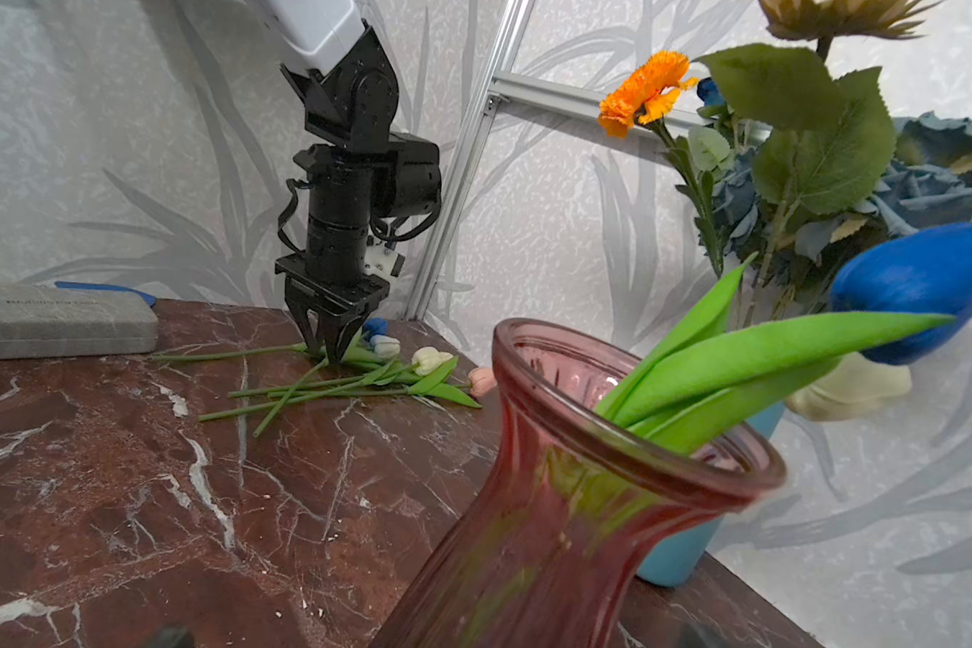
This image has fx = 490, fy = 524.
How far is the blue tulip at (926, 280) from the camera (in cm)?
13.9
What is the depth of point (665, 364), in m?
0.172
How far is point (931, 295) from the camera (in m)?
0.140
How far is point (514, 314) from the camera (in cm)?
80.1
